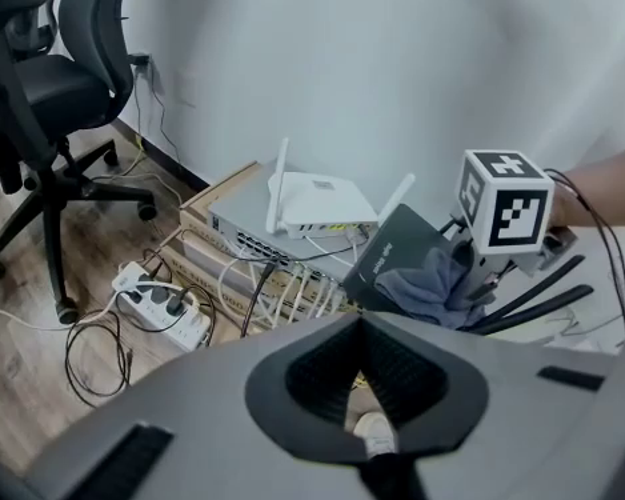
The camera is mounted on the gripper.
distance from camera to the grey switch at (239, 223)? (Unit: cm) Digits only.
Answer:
28.2
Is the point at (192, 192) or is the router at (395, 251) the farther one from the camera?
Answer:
point at (192, 192)
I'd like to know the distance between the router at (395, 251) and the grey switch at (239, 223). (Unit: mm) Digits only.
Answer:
228
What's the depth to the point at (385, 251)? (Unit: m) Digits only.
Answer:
0.275
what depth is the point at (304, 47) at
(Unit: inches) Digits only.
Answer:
10.9
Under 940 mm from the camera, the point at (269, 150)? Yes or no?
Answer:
yes
